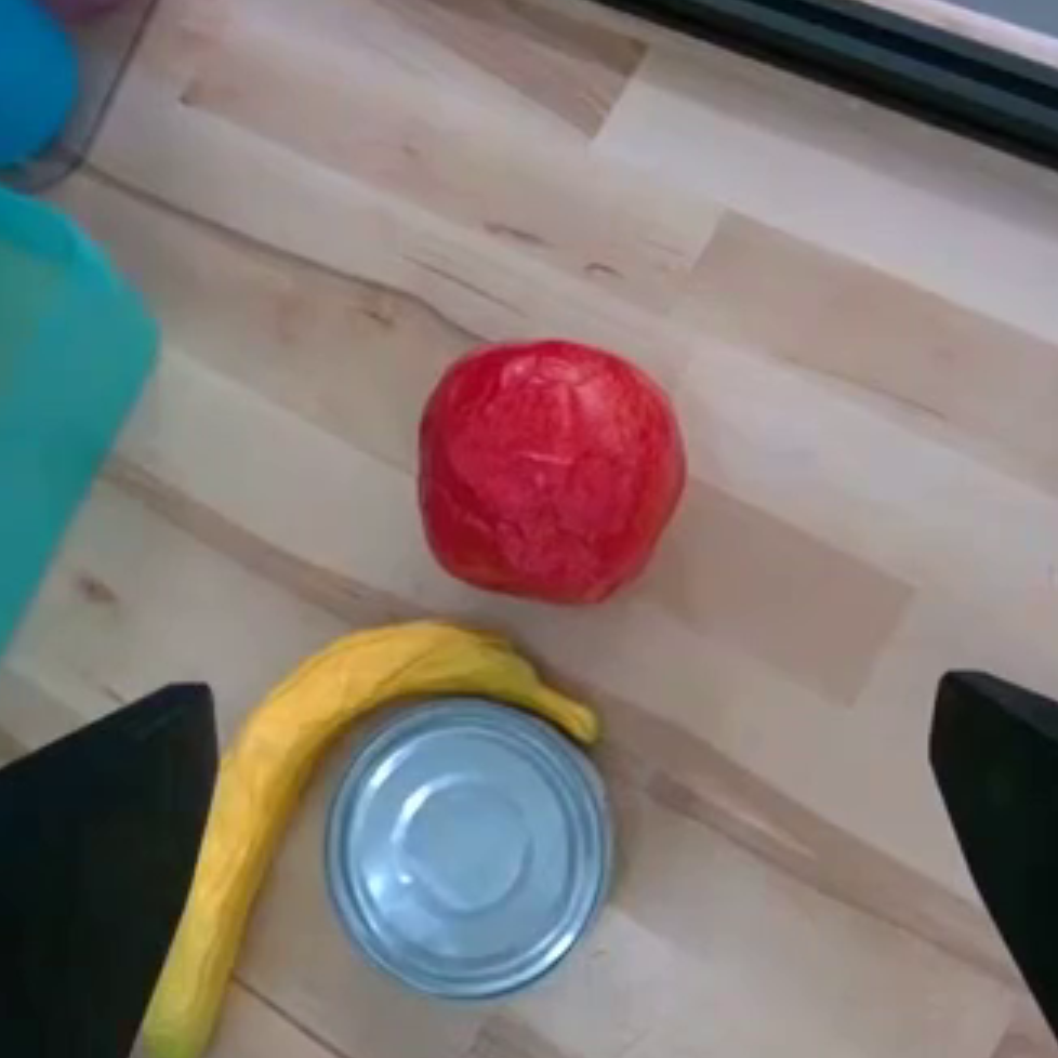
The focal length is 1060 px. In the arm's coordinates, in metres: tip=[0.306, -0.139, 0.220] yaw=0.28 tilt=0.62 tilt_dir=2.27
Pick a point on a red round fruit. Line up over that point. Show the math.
Red round fruit: pixel (556, 468)
Where the gripper would land: (740, 769)
Gap right in the picture: about -0.040 m
Gap up in the picture: about 0.076 m
Picture right, in the arm's axes = (cos(yaw), sin(yaw)) = (cos(0.28), sin(0.28)) = (0.961, 0.276)
Picture up, in the arm's axes = (-sin(yaw), cos(yaw)) = (-0.276, 0.961)
Move = gap right * picture right + gap up * picture up = -0.040 * (0.961, 0.276) + 0.076 * (-0.276, 0.961) = (-0.059, 0.062) m
Target = tip + move = (0.306, -0.139) + (-0.059, 0.062) = (0.247, -0.077) m
Distance to move = sqrt((-0.059)^2 + 0.062^2) = 0.086 m
Lined up to begin with (within 0.02 m)? 0.086 >= 0.02, so no
